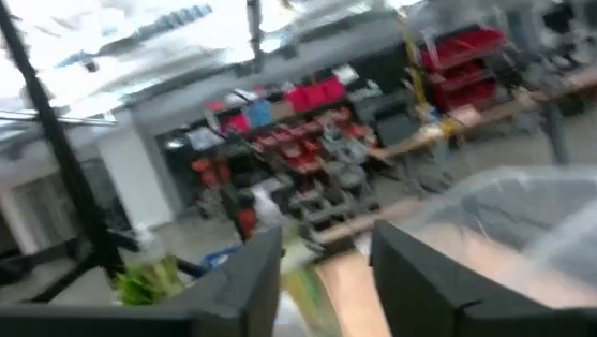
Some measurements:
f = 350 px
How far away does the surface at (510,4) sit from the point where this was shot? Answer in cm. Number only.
481.0
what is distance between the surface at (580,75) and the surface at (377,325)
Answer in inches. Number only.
112.1
